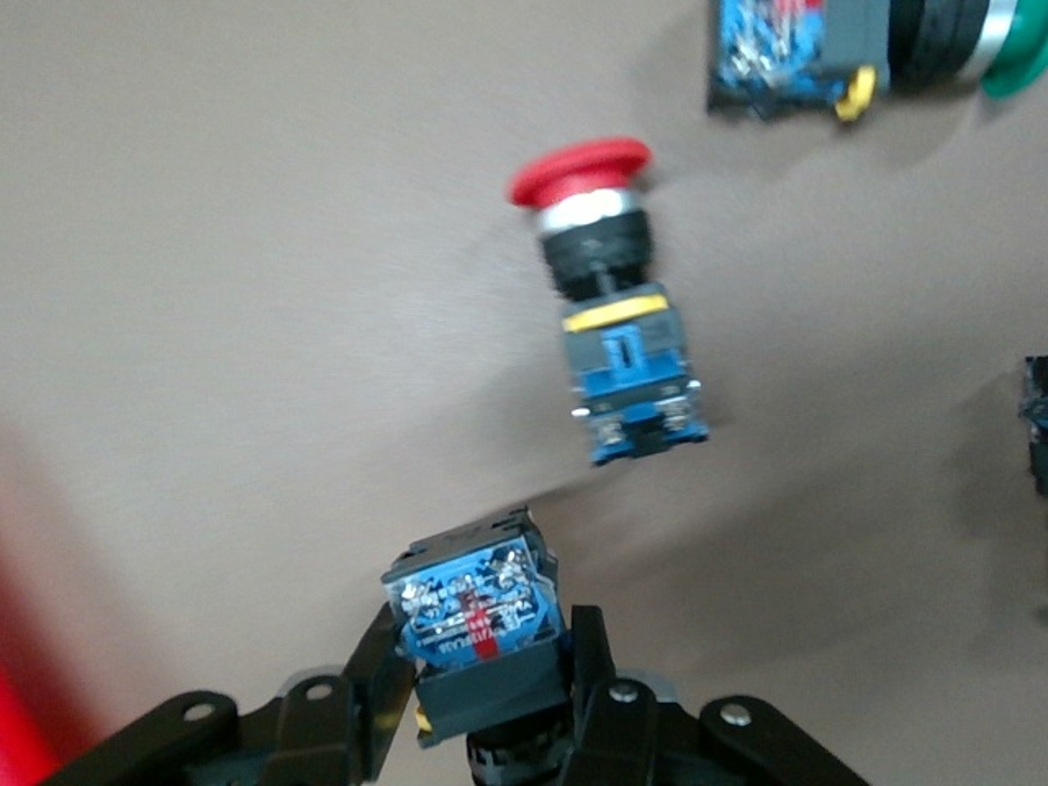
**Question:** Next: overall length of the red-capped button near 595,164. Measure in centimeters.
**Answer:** That's around 4 centimeters.

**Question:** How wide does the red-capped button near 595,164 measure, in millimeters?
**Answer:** My estimate is 11 millimeters.

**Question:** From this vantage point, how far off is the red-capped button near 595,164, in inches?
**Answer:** That's 6 inches.

